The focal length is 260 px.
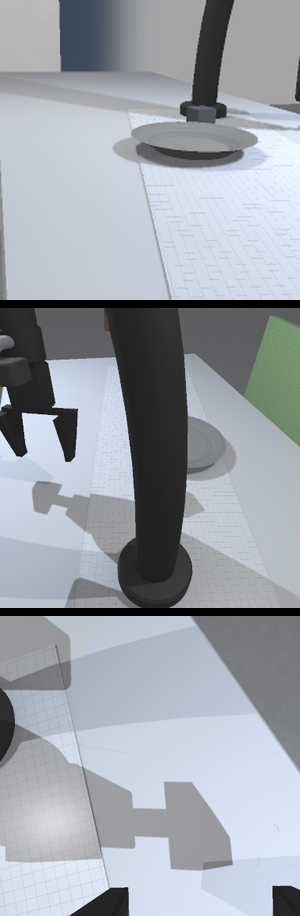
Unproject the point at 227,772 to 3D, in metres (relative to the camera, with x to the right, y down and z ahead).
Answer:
(0.056, 0.005, 0.181)

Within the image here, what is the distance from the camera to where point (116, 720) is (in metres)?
0.21

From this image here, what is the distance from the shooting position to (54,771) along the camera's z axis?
0.21 meters

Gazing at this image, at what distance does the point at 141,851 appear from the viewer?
186 millimetres

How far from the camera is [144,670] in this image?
207mm

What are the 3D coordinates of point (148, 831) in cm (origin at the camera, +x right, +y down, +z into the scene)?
(-0.1, 4.7, 18.7)

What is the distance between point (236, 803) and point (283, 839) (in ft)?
0.12

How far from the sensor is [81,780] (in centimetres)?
20.3

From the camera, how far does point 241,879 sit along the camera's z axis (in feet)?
0.55

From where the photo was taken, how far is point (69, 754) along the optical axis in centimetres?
20.9

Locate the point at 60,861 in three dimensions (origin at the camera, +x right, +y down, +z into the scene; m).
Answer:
(-0.065, 0.070, 0.197)

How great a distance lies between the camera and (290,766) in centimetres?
17.2

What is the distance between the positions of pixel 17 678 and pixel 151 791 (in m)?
0.15

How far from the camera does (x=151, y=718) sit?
0.655 ft
